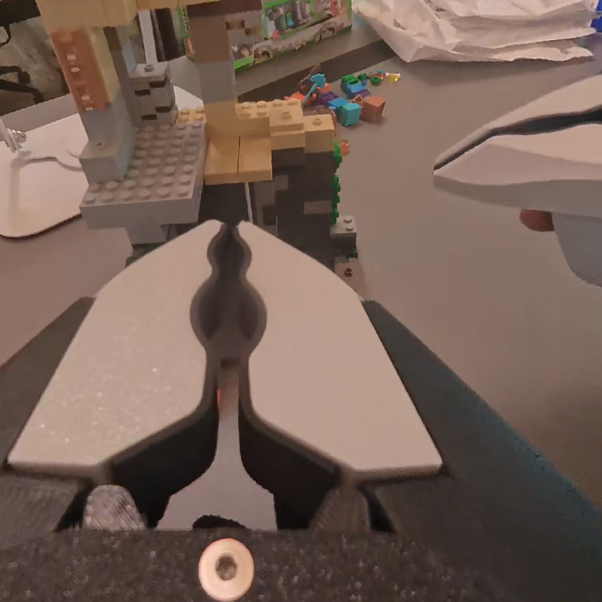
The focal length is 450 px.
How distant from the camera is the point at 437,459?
7.1cm

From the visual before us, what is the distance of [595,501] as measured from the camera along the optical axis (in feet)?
0.67

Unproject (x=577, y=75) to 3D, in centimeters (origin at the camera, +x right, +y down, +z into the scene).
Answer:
(24.7, -21.4, 44.2)

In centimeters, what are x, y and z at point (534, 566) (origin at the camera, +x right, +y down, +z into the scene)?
(2.6, 3.1, 6.2)

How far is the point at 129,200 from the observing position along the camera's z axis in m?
0.17

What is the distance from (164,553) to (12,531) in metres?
0.02

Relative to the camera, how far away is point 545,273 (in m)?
0.28

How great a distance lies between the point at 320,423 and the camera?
0.07 metres

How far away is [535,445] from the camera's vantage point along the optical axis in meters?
0.22

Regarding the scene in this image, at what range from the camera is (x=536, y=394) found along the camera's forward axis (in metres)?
0.23

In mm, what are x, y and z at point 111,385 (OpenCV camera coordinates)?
(-32, 13, 73)

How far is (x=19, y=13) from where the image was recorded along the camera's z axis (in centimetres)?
123.7

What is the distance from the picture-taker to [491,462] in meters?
0.07
